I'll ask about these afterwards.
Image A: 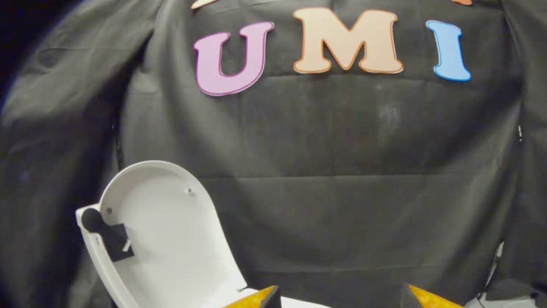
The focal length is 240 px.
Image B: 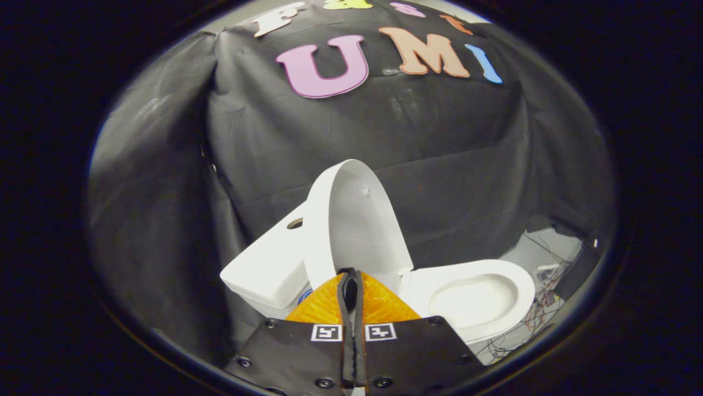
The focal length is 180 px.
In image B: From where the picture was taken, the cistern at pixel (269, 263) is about 0.194 m away.
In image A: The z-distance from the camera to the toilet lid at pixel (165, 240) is 0.473 m.
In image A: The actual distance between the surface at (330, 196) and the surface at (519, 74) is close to 1.032 m.
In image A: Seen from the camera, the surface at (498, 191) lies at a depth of 0.605 m.
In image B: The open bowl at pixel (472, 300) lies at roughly 0.387 m from the camera.
